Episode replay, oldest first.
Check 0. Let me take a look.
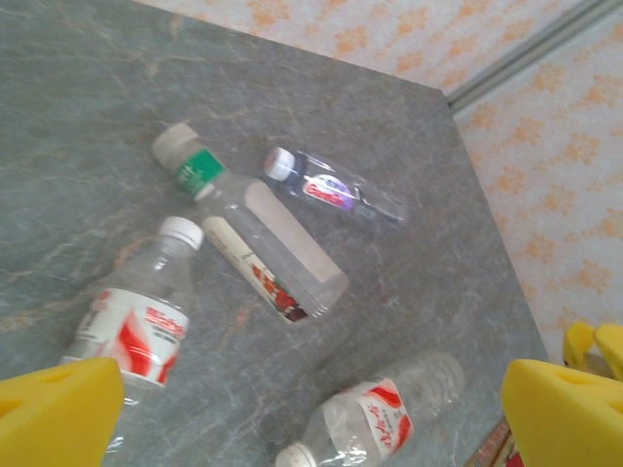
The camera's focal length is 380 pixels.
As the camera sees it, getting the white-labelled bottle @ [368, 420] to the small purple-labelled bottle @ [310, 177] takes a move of 4.8 centimeters to the left, 21.3 centimeters up and 7.2 centimeters forward.
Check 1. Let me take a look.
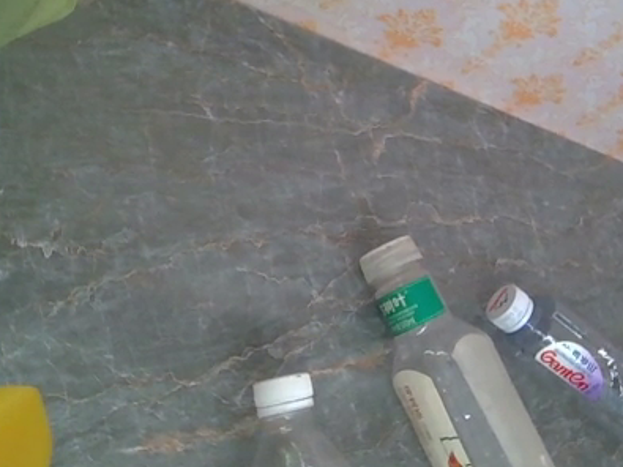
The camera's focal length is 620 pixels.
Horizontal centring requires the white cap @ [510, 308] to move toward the left.
